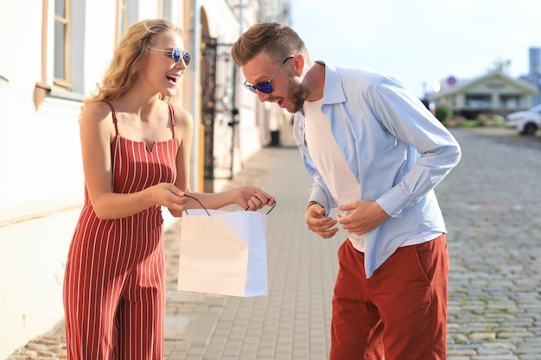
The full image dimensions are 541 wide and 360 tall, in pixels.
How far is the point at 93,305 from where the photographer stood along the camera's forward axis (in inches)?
114

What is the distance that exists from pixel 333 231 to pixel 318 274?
17.1 feet

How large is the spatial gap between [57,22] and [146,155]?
4194 mm

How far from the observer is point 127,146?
2.92 metres

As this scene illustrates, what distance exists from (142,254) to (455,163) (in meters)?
1.27

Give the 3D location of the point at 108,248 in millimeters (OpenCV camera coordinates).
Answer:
(-626, 264, 2949)

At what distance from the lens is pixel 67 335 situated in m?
2.99

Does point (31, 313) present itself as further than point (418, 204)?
Yes

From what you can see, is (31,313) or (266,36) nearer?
(266,36)

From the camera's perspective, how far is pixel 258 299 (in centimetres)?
716

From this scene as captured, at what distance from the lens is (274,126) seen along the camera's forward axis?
46.6m

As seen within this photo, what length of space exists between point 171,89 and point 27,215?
8.68 ft

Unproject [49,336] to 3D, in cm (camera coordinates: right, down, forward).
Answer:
(-163, 115, 563)

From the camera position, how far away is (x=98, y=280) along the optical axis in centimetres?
293

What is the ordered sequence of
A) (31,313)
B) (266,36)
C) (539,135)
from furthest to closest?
(539,135) > (31,313) > (266,36)

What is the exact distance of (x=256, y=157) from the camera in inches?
1040

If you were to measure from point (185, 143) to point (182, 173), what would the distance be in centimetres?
13

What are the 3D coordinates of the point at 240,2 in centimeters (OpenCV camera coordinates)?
(-88, -523, 2244)

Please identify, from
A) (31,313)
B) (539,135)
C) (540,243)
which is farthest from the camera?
(539,135)

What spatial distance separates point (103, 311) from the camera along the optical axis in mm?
2918

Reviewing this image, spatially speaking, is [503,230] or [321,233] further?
[503,230]

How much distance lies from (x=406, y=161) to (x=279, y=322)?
3608mm

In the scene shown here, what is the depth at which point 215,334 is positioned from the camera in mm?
5895
